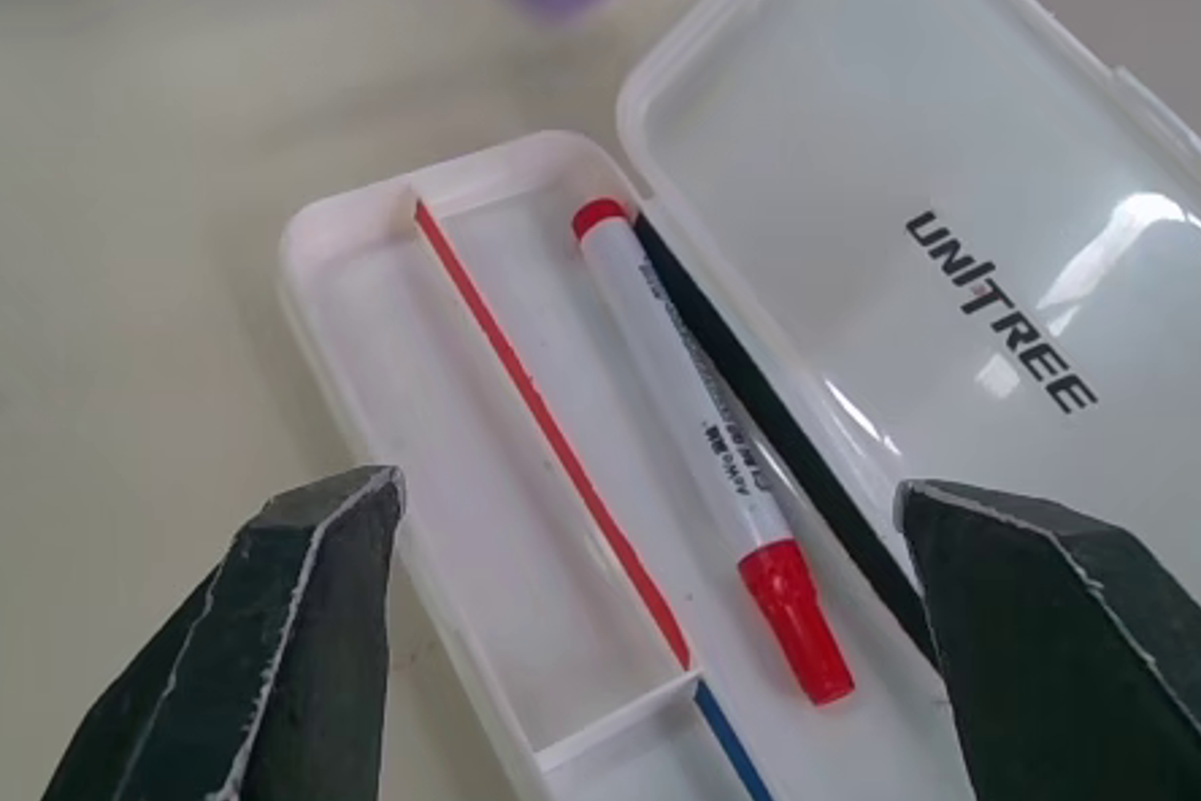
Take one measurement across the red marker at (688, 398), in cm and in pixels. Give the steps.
Physical size ≈ 12.6 cm
Edge pixels: (589, 203), (839, 696)
Size in pixels = √((839 - 589)² + (696 - 203)²) = 553 px
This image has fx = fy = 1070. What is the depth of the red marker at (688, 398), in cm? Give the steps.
Distance from the camera = focal length · physical size / size in pixels = 1070 · 12.6 / 553 = 24.4 cm
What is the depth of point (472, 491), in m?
0.231
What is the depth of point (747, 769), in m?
0.198
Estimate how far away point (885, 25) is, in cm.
23.5
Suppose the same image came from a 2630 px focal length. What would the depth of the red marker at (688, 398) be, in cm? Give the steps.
Distance from the camera = focal length · physical size / size in pixels = 2630 · 12.6 / 553 = 59.9 cm
